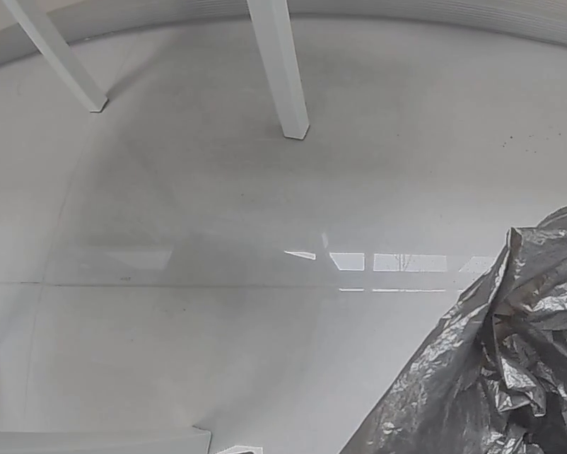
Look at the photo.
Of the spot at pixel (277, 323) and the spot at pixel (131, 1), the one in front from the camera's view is the spot at pixel (277, 323).
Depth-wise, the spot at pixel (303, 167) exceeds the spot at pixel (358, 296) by 9 cm.
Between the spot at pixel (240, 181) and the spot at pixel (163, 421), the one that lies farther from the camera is the spot at pixel (240, 181).
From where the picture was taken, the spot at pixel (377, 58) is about 52 cm away.
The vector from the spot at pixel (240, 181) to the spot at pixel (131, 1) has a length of 42 cm.
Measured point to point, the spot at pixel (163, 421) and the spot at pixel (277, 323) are 16 cm apart.
